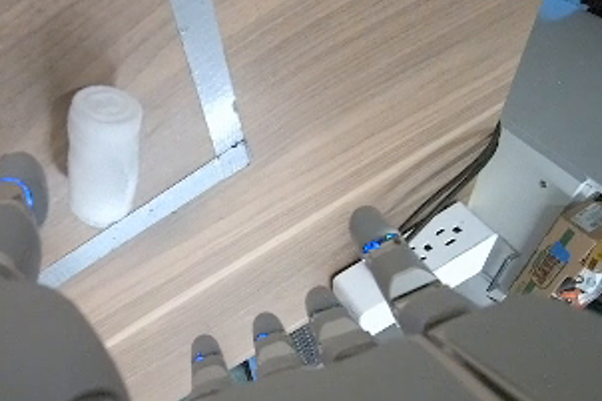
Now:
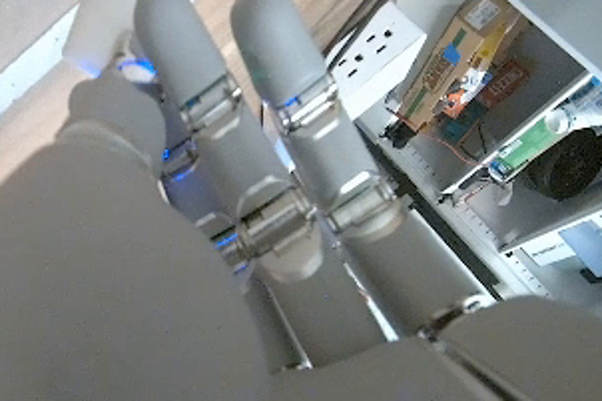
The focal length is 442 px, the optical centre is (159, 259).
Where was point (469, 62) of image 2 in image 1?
[582, 263]
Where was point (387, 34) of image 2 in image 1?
[456, 230]
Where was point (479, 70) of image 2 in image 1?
[596, 272]
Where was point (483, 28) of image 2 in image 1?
[594, 231]
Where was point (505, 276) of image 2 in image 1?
out of view
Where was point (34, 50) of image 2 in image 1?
[135, 215]
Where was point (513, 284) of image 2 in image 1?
out of view
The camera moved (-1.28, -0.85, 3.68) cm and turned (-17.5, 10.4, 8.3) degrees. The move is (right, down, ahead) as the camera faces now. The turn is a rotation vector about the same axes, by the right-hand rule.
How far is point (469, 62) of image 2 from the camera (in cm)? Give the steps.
Match in image 1: (582, 263)
Lens distortion: small, but non-square pixels can throw off triangulation
Depth ≈ 128.3 cm
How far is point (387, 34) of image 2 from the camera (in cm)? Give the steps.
Match in image 1: (456, 230)
Lens distortion: small, but non-square pixels can throw off triangulation
Depth ≈ 38.5 cm
